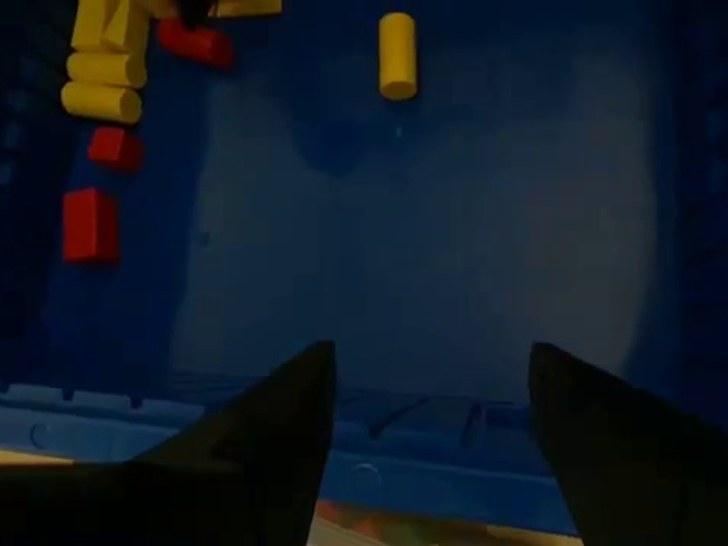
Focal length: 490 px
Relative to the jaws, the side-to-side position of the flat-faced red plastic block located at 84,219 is seven inches left.
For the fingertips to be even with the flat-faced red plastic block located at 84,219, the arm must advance six inches.
